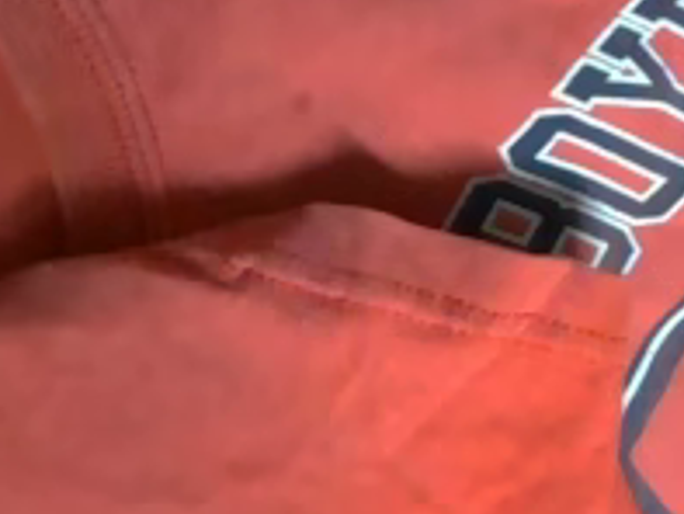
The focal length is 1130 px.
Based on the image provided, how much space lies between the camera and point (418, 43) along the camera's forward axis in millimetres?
230

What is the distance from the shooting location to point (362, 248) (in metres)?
0.216

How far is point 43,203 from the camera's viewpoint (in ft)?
0.709

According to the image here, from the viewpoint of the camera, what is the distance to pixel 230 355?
8.33 inches

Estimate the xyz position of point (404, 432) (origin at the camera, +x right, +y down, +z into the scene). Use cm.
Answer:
(1.3, 3.5, 22.9)

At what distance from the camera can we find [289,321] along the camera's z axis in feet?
0.695

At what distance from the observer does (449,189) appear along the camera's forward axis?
0.237 m

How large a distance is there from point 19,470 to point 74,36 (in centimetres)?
7.9

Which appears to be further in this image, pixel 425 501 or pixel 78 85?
pixel 425 501

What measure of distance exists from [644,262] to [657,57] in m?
0.046

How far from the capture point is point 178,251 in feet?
0.684

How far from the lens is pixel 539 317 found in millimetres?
222

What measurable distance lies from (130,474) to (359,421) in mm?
45

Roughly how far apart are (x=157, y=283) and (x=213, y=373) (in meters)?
0.020

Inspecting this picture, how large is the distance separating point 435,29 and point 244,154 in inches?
1.84

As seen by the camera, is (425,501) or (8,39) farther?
(425,501)

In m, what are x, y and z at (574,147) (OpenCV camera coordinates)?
(0.051, -0.024, 0.242)

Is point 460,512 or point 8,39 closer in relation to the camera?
point 8,39

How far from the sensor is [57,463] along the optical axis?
209mm

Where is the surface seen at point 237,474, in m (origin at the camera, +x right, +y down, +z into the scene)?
(-0.020, 0.042, 0.224)

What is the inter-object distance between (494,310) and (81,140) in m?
0.085
